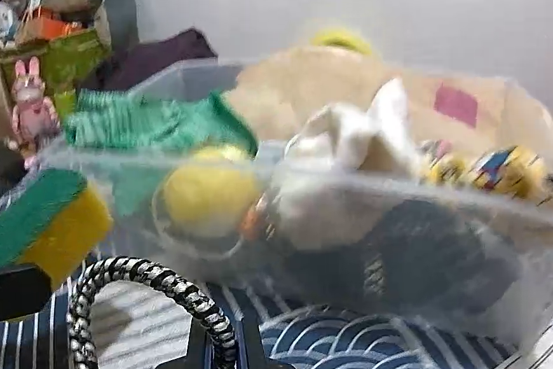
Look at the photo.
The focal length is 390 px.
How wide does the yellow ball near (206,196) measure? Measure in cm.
3.3
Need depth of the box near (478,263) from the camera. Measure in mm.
120
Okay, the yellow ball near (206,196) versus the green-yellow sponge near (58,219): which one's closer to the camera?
green-yellow sponge
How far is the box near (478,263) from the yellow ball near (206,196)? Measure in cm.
11.0
